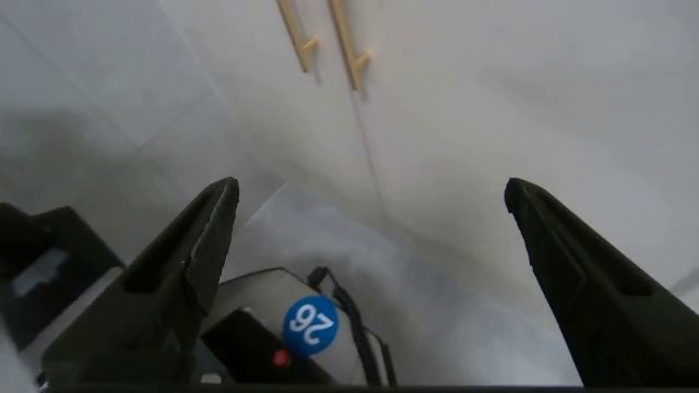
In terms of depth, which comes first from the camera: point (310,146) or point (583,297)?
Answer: Point (583,297) is nearer.
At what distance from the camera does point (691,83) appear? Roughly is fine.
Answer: Point (691,83) sits about 19 centimetres away.
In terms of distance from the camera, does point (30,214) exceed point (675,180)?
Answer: yes
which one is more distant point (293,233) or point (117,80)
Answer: That's point (293,233).
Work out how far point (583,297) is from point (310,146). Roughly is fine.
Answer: Looks like 56 centimetres.
